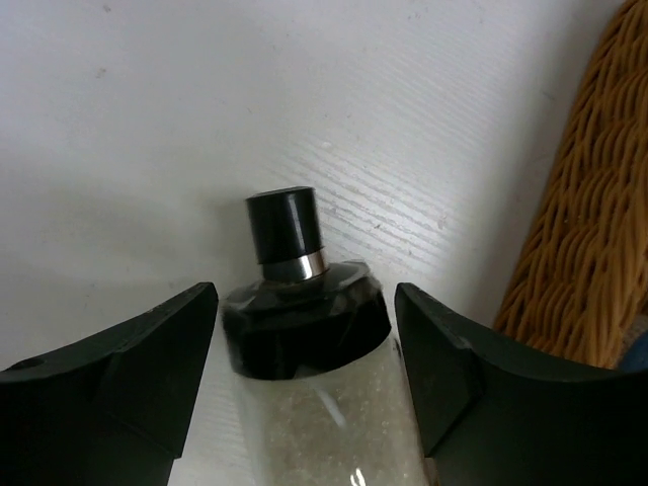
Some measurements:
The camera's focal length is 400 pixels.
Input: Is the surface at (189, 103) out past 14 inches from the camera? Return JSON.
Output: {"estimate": false}
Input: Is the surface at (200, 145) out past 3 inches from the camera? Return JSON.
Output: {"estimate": true}
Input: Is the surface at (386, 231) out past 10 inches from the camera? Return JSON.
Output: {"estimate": false}
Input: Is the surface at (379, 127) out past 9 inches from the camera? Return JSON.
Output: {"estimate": false}
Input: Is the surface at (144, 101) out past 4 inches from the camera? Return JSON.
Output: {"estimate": true}
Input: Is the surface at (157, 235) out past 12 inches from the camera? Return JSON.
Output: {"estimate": false}
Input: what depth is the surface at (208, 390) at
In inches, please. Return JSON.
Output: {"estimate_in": 6.7}
